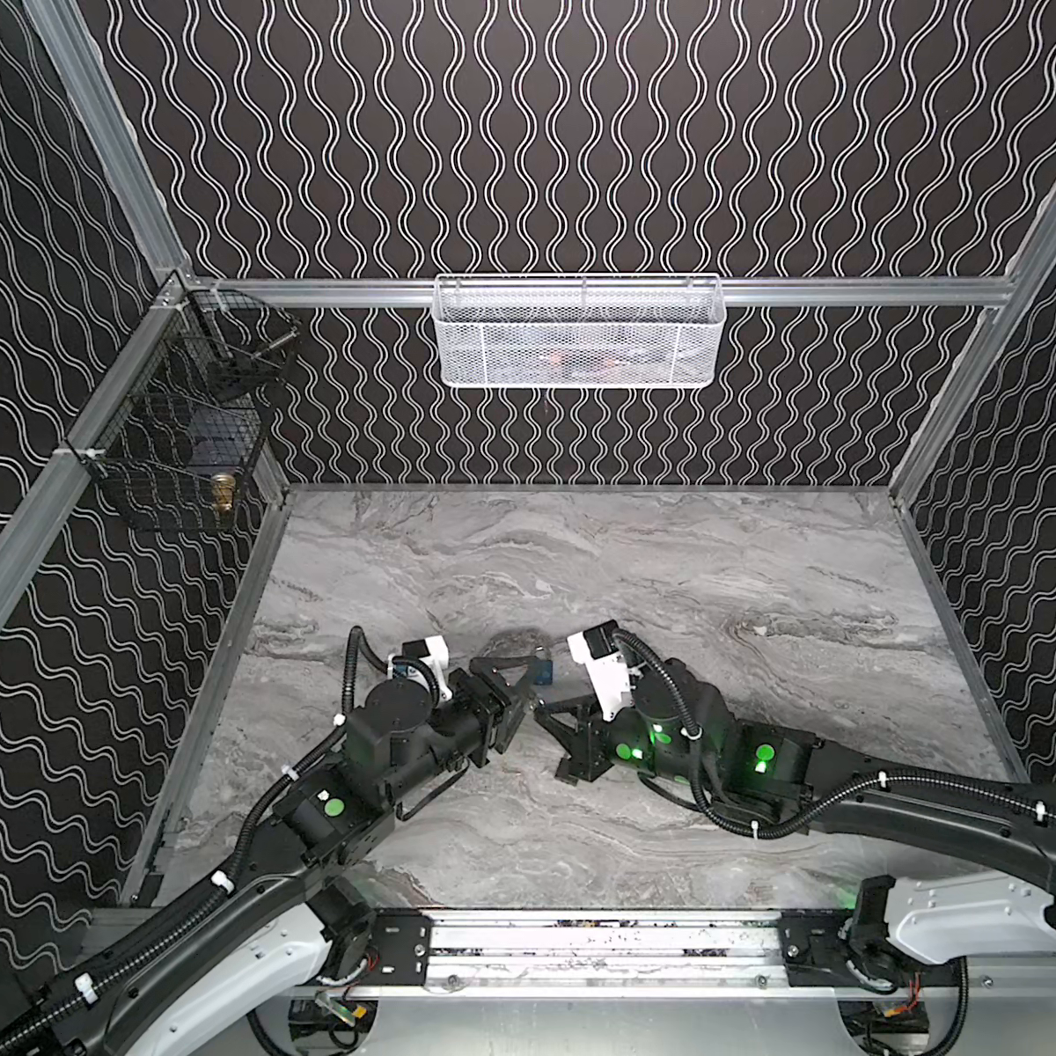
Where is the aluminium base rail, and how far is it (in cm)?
(484, 952), 77.2 cm
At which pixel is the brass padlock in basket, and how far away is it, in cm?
(221, 483), 81.8 cm
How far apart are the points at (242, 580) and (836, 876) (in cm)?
101.9
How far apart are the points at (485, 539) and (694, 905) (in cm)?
64.4
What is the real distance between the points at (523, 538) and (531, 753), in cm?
39.2
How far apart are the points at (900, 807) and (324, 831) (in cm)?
45.7
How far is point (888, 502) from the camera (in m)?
1.213
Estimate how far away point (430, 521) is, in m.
1.176
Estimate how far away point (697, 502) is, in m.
1.215
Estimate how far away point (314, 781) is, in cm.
57.2
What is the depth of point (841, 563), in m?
1.123
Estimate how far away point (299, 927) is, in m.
0.628
